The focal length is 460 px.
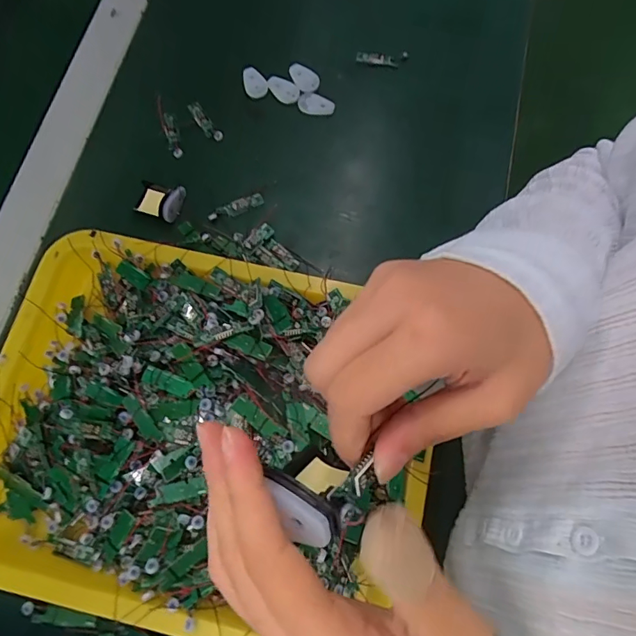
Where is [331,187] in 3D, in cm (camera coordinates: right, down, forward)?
(1.3, -12.2, 43.0)

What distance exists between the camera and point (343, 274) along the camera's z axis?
0.402 meters

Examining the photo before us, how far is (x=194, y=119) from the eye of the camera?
44.8cm

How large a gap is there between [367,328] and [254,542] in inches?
2.98

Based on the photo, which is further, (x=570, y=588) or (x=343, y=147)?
(x=343, y=147)

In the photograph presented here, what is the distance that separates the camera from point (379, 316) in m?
0.155

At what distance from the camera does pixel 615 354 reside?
0.661 ft

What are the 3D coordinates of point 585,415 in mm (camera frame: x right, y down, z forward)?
(121, 44, 208)

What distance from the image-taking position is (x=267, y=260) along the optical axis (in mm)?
404

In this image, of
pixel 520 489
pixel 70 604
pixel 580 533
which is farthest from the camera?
pixel 70 604

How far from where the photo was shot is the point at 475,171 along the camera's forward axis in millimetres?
453

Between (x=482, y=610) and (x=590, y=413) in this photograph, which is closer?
(x=590, y=413)

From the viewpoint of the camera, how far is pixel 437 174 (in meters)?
0.448

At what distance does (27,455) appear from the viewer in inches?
13.28

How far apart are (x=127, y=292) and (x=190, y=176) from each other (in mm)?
132

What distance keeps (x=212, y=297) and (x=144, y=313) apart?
5.6cm

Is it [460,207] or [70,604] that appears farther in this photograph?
[460,207]

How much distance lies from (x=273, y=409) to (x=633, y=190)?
0.250 m

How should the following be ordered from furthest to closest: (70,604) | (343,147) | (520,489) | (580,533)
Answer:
(343,147) → (70,604) → (520,489) → (580,533)

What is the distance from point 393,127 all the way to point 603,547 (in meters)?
0.384

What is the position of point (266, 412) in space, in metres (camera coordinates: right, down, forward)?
(-0.035, 0.065, 0.313)

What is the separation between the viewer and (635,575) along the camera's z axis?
0.173 meters

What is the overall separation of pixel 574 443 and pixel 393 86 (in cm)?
37.9
